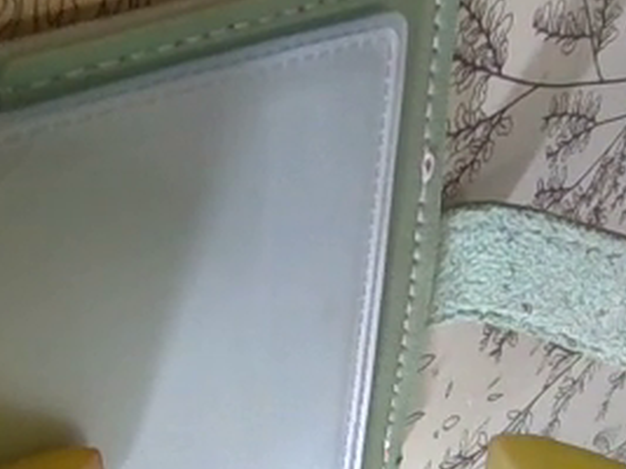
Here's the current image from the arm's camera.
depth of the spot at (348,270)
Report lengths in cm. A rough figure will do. 11 centimetres
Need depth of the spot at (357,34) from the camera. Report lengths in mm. 95 millimetres
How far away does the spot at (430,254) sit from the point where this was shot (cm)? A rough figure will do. 13 centimetres
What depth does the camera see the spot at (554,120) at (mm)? 150 millimetres
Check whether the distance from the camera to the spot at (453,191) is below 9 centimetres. No
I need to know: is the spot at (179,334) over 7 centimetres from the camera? Yes
